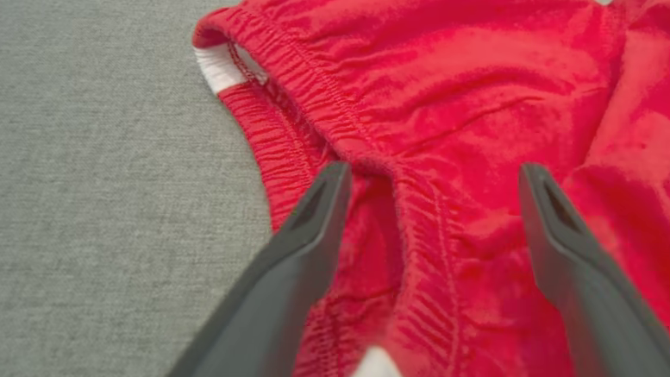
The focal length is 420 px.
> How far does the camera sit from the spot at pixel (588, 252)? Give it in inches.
Close to 3 inches.
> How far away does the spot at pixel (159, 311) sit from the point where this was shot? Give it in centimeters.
I'd say 13 centimeters.
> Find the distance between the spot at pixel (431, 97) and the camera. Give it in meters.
Close to 0.15 meters.
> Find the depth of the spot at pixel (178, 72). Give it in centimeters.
18 centimeters or so.
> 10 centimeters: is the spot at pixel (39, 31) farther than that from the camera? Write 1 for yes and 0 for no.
1
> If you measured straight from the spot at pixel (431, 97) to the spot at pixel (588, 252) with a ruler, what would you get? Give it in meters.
Around 0.09 meters.
